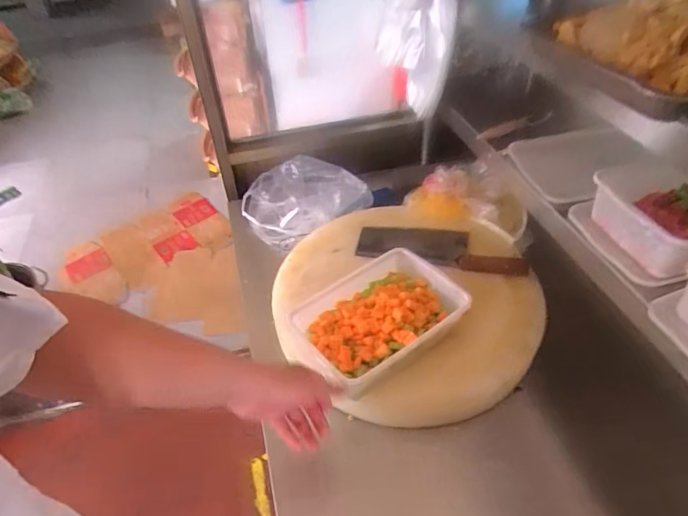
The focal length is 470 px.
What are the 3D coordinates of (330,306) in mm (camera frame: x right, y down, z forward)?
(-24, 82, 790)

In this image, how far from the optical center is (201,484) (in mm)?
1468

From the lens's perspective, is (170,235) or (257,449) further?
(170,235)

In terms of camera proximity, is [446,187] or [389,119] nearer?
[446,187]

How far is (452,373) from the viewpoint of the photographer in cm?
72.5

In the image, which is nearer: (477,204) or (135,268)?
(477,204)

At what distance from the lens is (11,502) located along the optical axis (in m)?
0.271

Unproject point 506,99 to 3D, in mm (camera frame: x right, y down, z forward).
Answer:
(414, -407, 1245)

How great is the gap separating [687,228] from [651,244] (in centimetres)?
8.0

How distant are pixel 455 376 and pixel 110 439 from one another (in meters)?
1.253

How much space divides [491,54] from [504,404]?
0.797 meters

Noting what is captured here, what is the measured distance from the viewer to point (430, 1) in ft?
2.947

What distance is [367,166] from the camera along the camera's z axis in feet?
4.347

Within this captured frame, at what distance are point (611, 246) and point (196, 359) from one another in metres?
0.596

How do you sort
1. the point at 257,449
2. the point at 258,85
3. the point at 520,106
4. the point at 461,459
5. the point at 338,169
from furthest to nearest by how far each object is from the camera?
the point at 258,85 > the point at 257,449 > the point at 520,106 > the point at 338,169 > the point at 461,459

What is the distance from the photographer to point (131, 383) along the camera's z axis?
0.484 m

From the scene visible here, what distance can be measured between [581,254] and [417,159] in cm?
53.6

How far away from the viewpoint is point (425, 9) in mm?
919

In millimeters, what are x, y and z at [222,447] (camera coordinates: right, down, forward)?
(-400, 621, 1531)

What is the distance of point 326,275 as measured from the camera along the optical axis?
35.19 inches

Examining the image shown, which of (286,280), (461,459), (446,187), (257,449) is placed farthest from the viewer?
(257,449)

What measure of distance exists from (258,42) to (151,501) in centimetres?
210.0

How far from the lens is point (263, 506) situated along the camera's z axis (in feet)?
4.786
